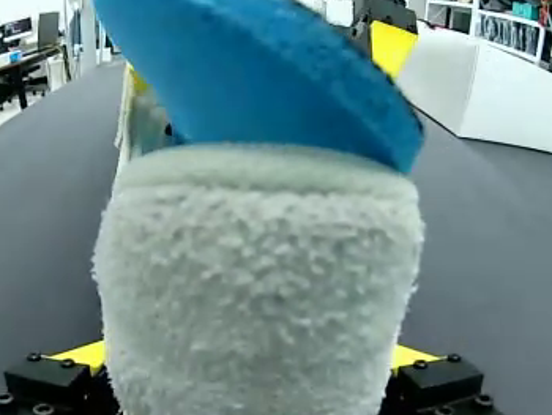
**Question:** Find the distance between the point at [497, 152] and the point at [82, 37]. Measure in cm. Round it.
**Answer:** ~211 cm

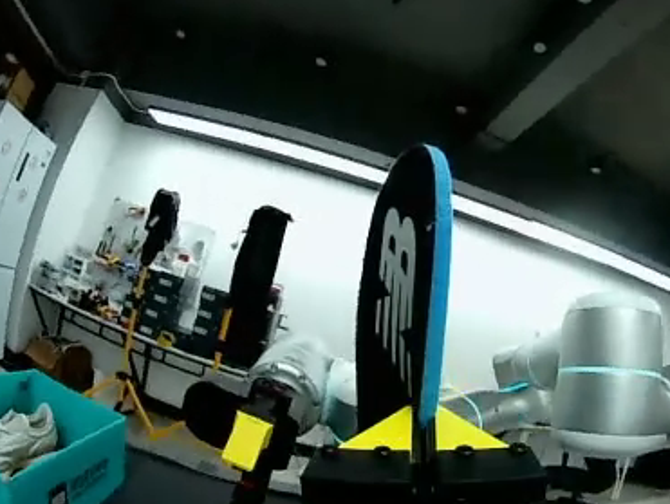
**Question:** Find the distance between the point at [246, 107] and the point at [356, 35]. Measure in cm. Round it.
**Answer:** ~113 cm

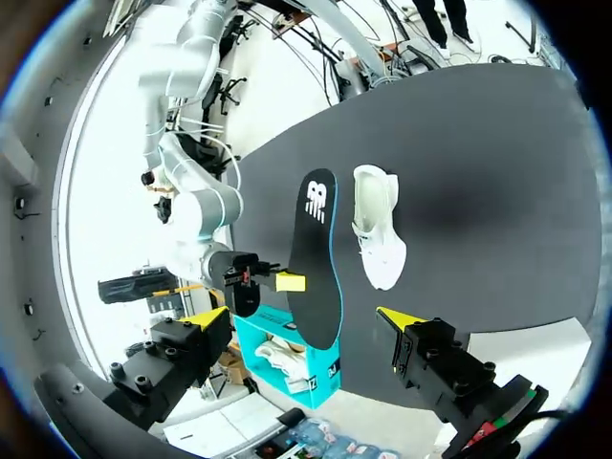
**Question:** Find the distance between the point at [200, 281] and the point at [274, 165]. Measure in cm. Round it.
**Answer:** ~53 cm

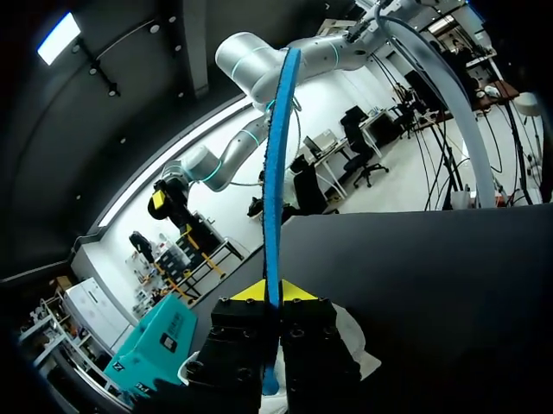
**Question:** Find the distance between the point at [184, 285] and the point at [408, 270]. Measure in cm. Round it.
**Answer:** ~348 cm

